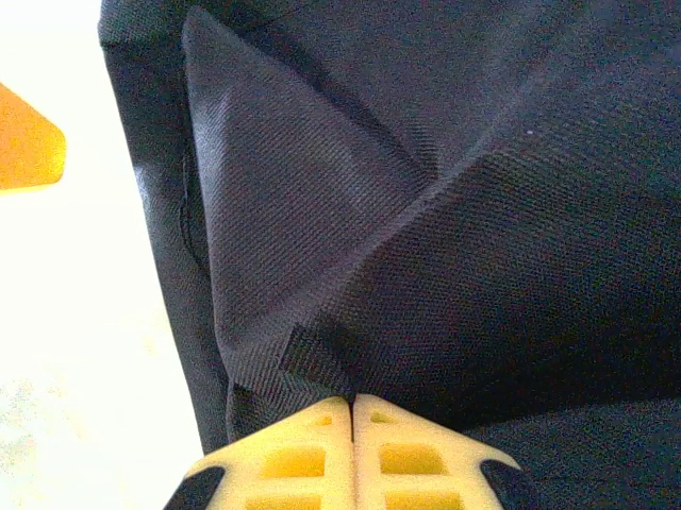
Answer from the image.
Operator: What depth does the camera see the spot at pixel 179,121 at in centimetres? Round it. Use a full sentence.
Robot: The spot at pixel 179,121 appears at a camera distance of 16 centimetres.
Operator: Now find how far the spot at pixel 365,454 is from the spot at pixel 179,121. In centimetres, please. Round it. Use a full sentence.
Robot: The spot at pixel 365,454 lies at a distance from the spot at pixel 179,121 of about 14 centimetres.
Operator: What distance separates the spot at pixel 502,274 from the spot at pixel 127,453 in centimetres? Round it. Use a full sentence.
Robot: Between the spot at pixel 502,274 and the spot at pixel 127,453, the distance is 21 centimetres.
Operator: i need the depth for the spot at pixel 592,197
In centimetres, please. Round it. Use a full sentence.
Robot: Relative to the camera, the spot at pixel 592,197 sits at a depth of 10 centimetres.
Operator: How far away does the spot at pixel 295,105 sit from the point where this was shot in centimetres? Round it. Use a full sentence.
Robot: The range from the camera to the spot at pixel 295,105 is 13 centimetres.
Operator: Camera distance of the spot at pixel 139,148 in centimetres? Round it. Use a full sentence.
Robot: Seen from the camera, the spot at pixel 139,148 lies at a depth of 16 centimetres.
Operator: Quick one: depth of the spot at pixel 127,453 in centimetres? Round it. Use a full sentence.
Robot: Measured from the camera, the spot at pixel 127,453 is 21 centimetres away.
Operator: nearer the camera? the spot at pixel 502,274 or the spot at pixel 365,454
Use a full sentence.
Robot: Out of the spot at pixel 502,274 and the spot at pixel 365,454, closest to the camera is the spot at pixel 365,454.
